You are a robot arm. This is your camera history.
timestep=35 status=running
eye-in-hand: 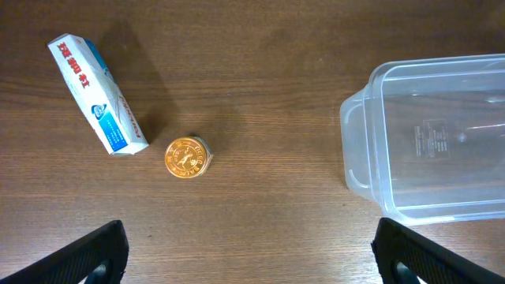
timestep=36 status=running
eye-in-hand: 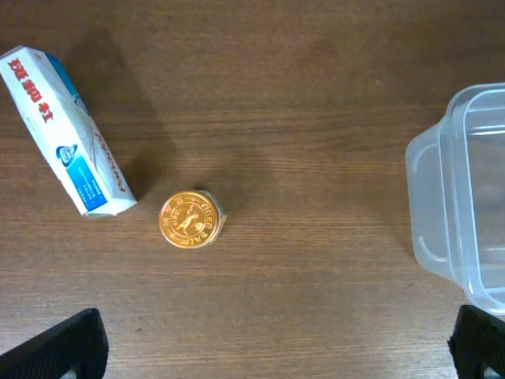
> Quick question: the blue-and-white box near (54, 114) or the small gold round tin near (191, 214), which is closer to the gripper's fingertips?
the small gold round tin
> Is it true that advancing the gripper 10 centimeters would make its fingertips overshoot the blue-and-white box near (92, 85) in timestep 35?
no
